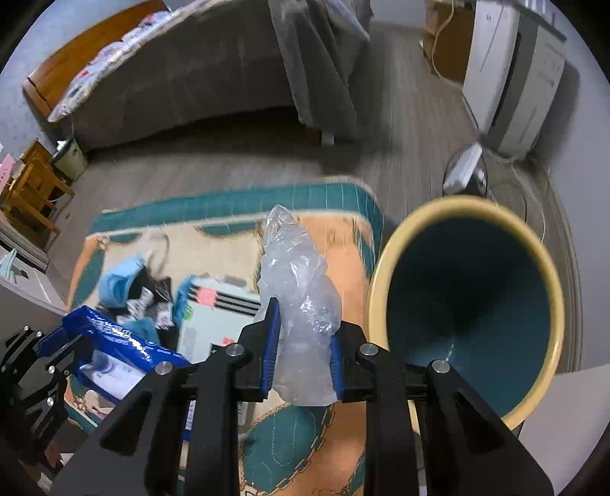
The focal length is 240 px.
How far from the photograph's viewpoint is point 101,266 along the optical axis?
0.289m

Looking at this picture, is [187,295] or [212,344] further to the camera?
[187,295]

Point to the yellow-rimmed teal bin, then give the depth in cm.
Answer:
(381, 275), 19.1 cm

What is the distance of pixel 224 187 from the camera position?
0.635 metres

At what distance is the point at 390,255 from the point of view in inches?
7.79

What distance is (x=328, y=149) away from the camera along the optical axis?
2.119 ft

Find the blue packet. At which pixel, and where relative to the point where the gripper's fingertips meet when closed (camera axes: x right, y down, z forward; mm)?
(114, 340), offset (-139, 30, -7)

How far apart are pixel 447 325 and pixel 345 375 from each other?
388 mm

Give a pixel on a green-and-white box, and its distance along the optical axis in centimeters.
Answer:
(214, 317), 18.6 centimeters

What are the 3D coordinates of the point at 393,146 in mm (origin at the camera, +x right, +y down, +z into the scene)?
(278, -312, 624)

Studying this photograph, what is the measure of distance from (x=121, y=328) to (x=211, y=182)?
1.969 feet

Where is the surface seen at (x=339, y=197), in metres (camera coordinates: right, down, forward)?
(0.043, -0.060, 0.264)

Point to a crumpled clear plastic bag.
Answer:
(297,275)

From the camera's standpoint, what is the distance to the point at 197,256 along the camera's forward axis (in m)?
0.265

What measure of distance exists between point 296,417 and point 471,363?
309mm

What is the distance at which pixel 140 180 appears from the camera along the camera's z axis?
0.745m

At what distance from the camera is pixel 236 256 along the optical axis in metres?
0.255

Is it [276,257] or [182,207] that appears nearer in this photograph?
[276,257]

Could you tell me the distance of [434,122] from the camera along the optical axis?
0.669 m

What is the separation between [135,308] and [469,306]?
1.618 feet

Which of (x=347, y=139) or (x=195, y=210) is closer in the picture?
(x=195, y=210)
